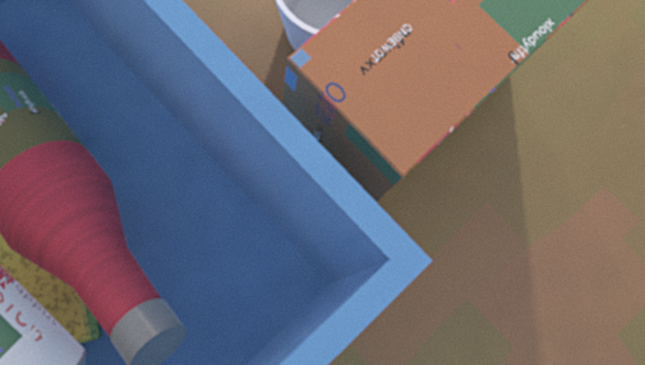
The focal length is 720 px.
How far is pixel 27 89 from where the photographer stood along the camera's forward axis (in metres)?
0.385

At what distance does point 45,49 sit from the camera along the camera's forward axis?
0.458 m

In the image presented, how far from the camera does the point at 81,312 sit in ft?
1.317

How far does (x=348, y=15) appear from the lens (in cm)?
26.2

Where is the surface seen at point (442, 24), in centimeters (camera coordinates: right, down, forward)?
(4.5, -5.8, 26.5)

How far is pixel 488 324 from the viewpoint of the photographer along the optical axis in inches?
17.87

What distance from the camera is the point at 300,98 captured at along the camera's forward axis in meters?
0.285

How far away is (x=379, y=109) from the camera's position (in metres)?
0.257

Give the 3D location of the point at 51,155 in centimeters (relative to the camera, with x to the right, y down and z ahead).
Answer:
(-13.5, -1.4, 35.3)

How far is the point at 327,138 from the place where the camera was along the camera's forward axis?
11.72 inches

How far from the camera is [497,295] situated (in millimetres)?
458
